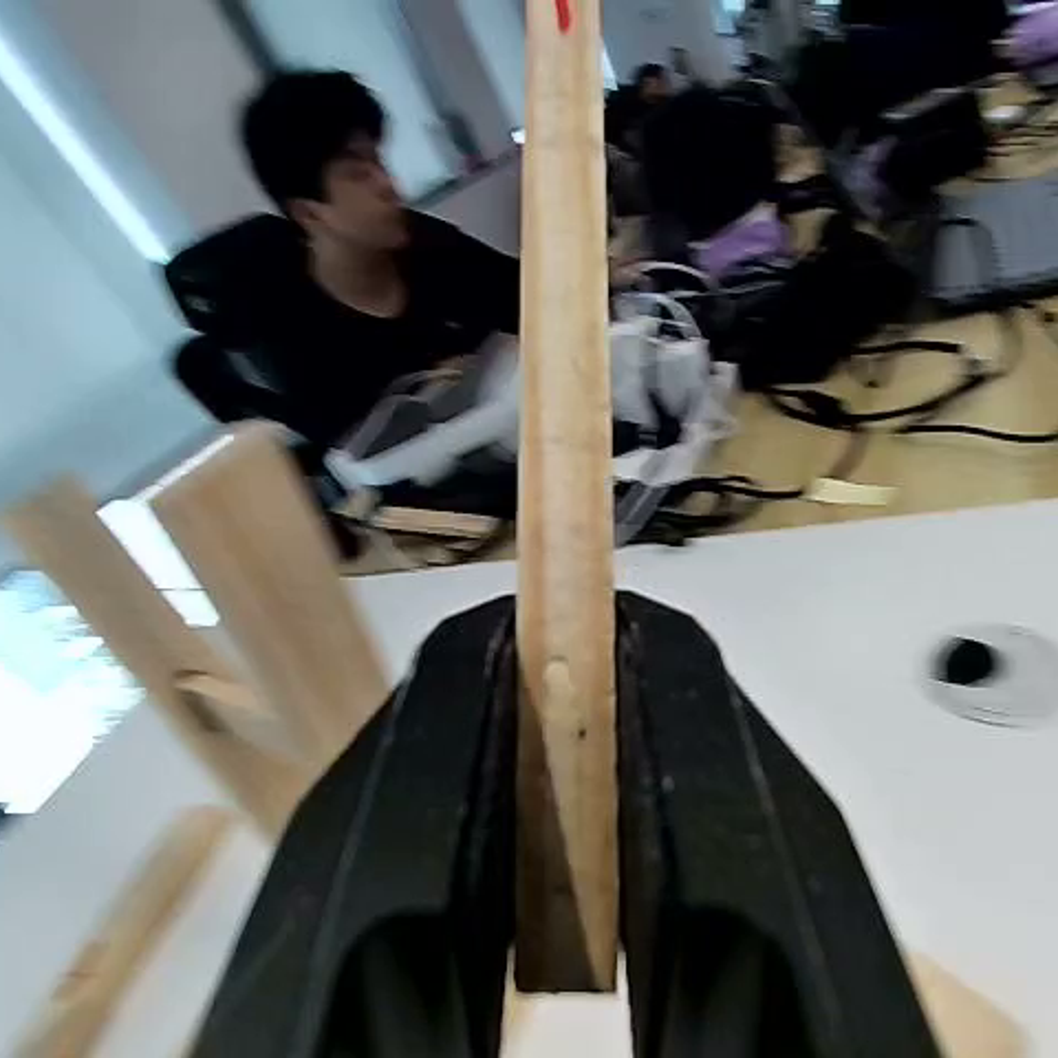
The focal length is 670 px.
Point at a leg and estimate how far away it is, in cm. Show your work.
Position in the image: (565, 439)
Edges: (519, 495), (611, 495)
Span in pixels = 611 - 519 = 92 px
True span ≈ 1.3 cm
Depth = focal length · true span / span in pixels = 670 · 1.3 / 92 = 9.5 cm
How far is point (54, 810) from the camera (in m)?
0.458
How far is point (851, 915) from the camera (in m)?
0.055
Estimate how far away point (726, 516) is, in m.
0.462
